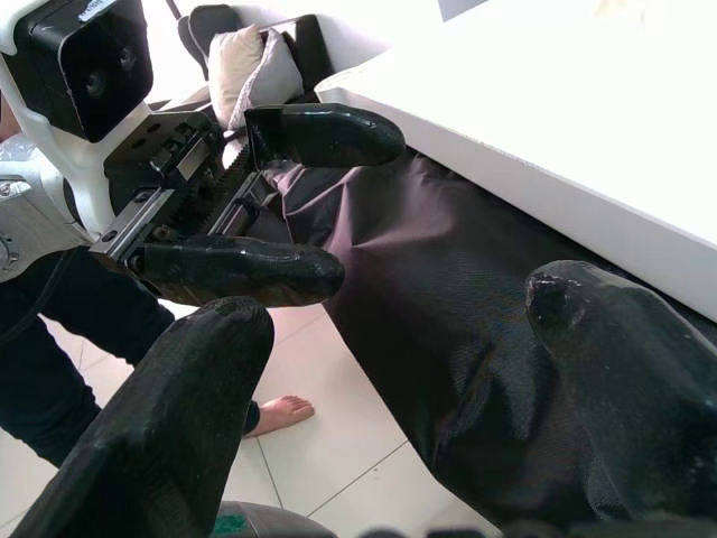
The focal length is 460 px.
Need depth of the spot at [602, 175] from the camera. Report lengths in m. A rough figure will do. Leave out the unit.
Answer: 0.21
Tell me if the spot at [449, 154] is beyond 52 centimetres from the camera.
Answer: No.
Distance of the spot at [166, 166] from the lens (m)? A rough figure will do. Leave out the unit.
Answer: 0.17
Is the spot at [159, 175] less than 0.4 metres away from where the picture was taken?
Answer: Yes.
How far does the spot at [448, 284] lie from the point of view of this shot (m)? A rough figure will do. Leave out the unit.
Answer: 0.21
